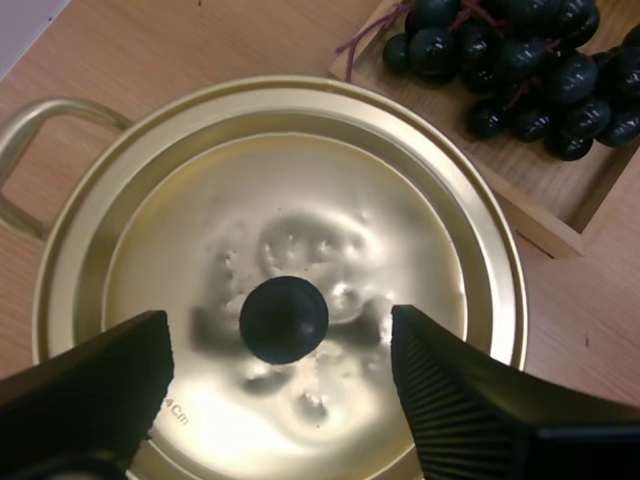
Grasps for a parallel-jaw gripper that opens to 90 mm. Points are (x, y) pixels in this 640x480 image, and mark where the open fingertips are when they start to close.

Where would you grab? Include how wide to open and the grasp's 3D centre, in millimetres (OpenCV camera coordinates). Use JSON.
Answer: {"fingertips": [[187, 310], [380, 297]], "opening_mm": 64, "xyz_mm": [-14, 21, 129]}

